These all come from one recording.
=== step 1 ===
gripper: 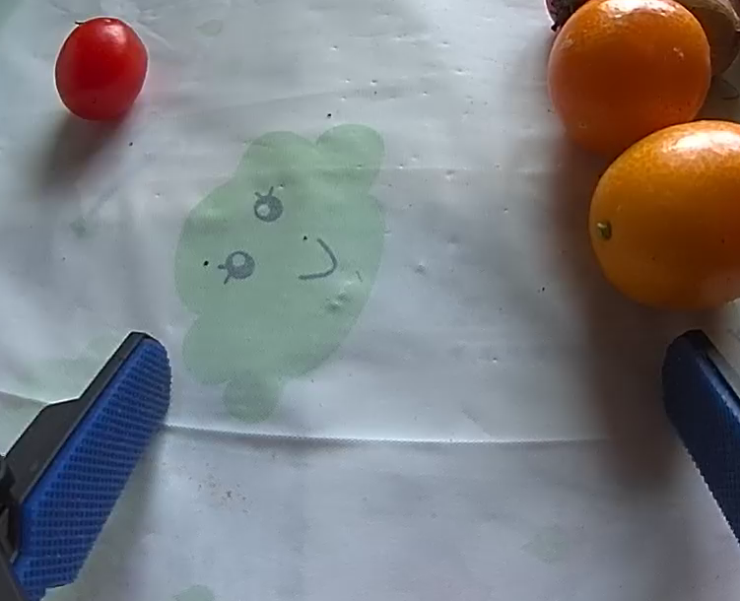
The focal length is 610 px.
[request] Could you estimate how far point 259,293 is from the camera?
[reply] Depth: 125 millimetres.
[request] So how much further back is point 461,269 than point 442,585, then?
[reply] My estimate is 23 millimetres.
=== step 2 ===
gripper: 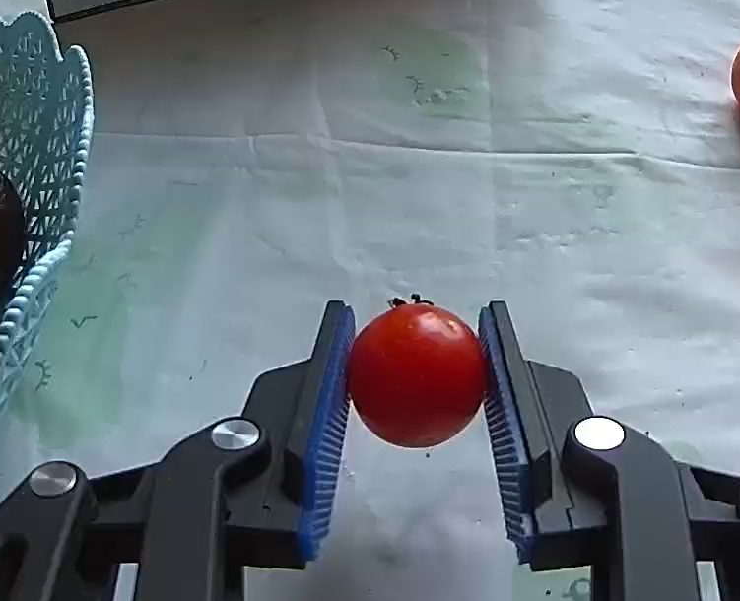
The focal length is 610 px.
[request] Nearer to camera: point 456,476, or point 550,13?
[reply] Going with point 456,476.
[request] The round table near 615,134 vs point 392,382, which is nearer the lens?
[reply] Pretty sure it's point 392,382.
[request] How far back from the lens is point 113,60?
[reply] Approximately 241 millimetres.
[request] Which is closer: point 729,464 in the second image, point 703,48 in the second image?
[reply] Point 729,464 in the second image is closer to the camera.
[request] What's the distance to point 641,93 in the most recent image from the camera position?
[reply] It's roughly 210 millimetres from the lens.
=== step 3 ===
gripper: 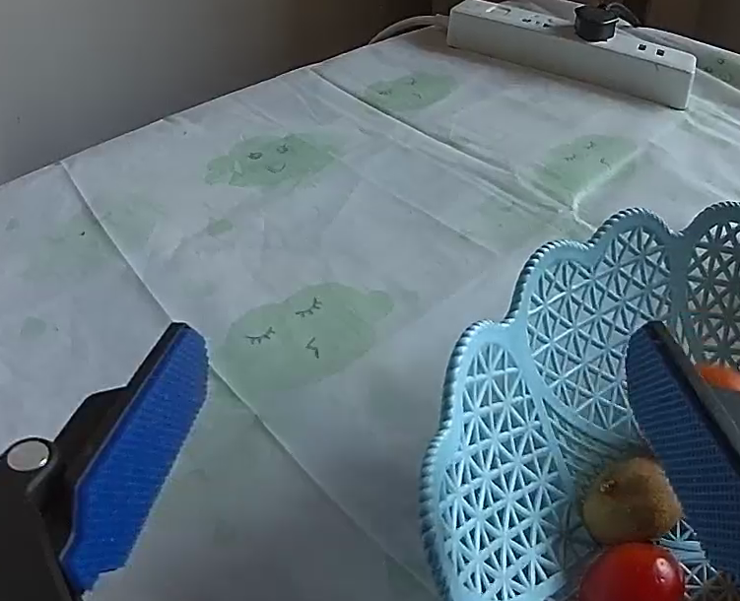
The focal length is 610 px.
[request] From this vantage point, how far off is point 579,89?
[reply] I'd say 373 millimetres.
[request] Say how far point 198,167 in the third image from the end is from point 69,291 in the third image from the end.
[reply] 43 millimetres
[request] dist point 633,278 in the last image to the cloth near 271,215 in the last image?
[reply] They're about 157 millimetres apart.
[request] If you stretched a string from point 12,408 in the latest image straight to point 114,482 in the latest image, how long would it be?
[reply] I get 139 millimetres.
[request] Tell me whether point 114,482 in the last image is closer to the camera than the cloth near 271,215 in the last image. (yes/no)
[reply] Yes.
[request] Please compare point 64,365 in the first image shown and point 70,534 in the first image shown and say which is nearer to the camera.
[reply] It looks like point 70,534 in the first image shown is nearer.
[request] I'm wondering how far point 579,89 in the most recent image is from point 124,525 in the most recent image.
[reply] ~385 millimetres
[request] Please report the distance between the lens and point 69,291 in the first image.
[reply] The depth is 128 millimetres.
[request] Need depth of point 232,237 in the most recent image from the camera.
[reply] Close to 254 millimetres.
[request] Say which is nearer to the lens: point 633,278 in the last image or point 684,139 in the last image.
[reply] Pretty sure it's point 633,278 in the last image.
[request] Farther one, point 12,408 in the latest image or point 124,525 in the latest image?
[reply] Looks like point 12,408 in the latest image.
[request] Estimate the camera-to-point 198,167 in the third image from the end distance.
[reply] Looks like 138 millimetres.
